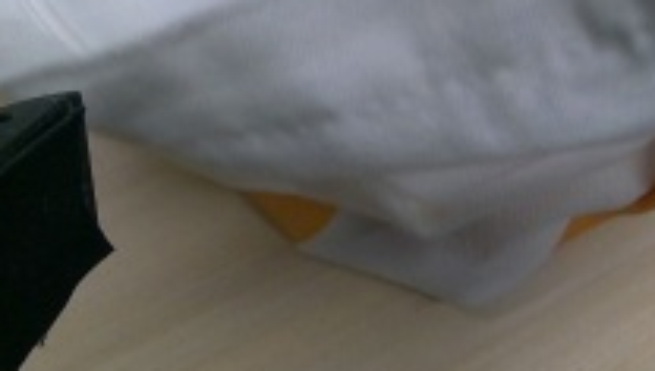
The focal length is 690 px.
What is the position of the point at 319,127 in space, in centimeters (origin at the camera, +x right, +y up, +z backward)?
(-0.1, 1.0, -11.3)

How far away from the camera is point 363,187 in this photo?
0.141 meters

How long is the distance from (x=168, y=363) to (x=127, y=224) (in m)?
0.039

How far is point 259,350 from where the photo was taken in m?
0.188

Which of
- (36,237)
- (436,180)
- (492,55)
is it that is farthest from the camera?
(436,180)

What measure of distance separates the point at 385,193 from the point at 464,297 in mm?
52

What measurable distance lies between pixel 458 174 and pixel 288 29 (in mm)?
45

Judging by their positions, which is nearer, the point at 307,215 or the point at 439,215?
the point at 439,215

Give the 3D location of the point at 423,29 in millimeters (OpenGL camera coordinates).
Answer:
(15, 24, -103)

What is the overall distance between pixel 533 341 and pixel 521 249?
0.099 feet

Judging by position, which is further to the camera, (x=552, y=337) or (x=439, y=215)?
(x=552, y=337)

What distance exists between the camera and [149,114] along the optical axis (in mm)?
115

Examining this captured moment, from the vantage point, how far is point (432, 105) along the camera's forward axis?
0.109 meters

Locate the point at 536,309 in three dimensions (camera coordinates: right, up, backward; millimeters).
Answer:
(57, -33, -184)

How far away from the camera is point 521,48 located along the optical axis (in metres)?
0.101

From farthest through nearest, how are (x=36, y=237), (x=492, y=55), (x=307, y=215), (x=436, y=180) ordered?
1. (x=307, y=215)
2. (x=436, y=180)
3. (x=492, y=55)
4. (x=36, y=237)

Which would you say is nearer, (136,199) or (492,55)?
(492,55)

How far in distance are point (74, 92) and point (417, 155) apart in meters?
0.055

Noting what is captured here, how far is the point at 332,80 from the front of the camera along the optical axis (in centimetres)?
10.8

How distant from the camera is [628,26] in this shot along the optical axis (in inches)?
3.81

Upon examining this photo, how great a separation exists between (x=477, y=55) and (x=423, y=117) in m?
0.014

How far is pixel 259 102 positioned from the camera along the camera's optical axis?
0.112 meters

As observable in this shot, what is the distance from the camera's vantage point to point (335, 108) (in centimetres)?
11.1
